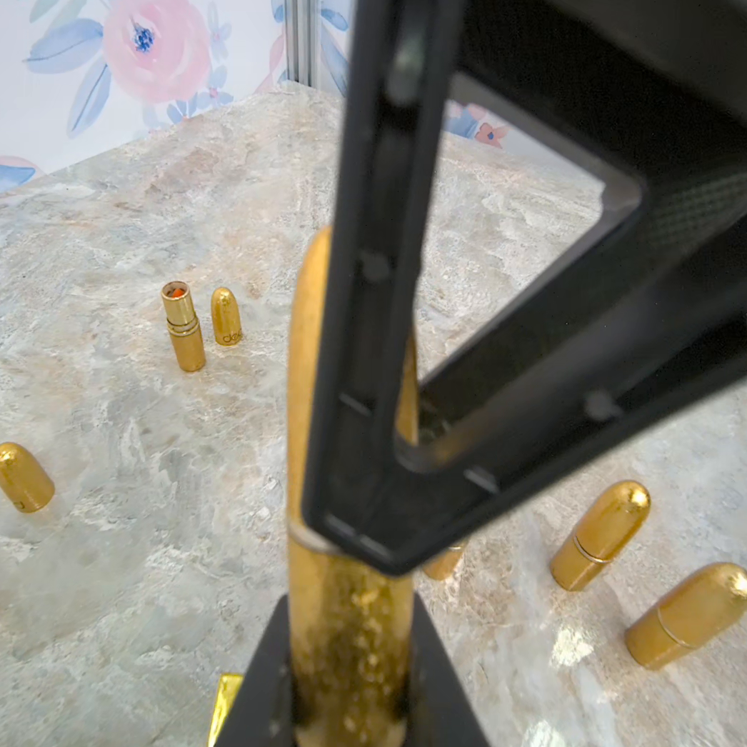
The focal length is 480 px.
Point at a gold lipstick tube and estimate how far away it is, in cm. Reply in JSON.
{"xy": [181, 320], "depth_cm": 29.6}
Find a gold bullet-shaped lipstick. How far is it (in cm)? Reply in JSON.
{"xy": [619, 510], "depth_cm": 19.9}
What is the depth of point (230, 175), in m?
0.51
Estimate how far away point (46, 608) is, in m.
0.22
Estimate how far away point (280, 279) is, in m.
0.40
